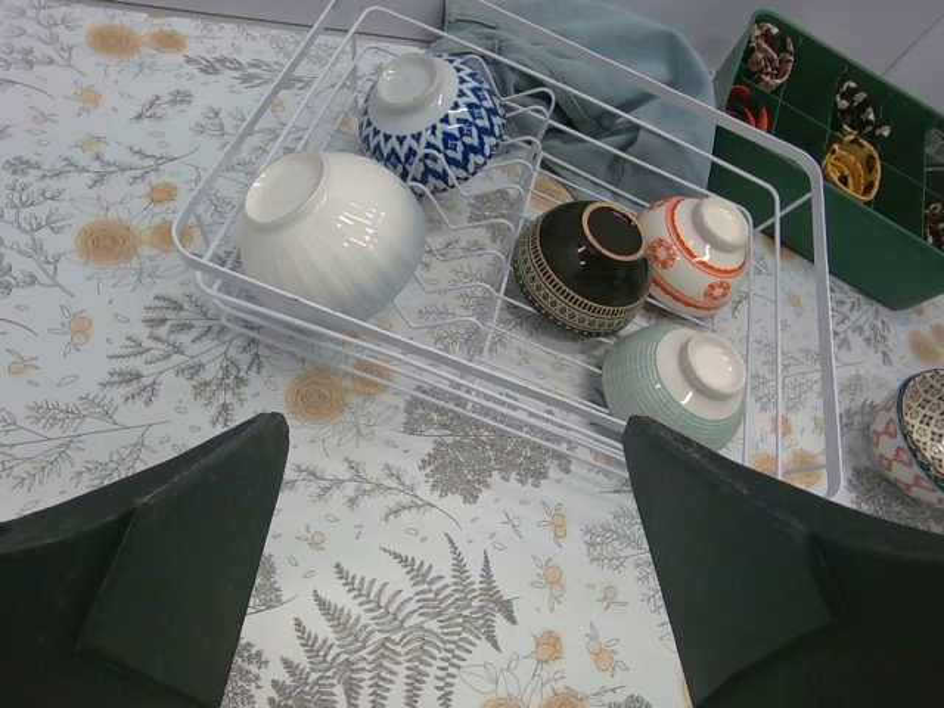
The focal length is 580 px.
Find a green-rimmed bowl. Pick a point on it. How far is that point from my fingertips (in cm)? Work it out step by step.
Where the fingertips would meet: at (455, 429), depth ≈ 14.9 cm
Green-rimmed bowl: at (676, 375), depth ≈ 39.3 cm
Ahead = object depth − fingertip depth = 39.3 − 14.9 = 24.4 cm
Right of the fingertips ≈ 14.8 cm
Down from the fingertips ≈ -0.7 cm
Distance = √(ahead² + right² + down²) = √(24.4² + 14.8² + (-0.7)²) = 28.5 cm
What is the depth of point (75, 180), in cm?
41.1
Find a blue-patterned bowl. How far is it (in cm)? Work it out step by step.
Position in the image: (431, 114)
Opposite edges: (376, 82), (490, 158)
Apparent size = √((490 − 376)² + (158 − 82)²) = 137 px
Physical size ≈ 9.6 cm
Distance from the camera = focal length × physical size / apparent size = 580 × 9.6 / 137 = 40.6 cm
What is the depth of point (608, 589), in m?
0.391
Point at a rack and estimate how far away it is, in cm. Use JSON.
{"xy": [493, 379], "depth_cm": 32.0}
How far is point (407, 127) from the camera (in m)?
0.401
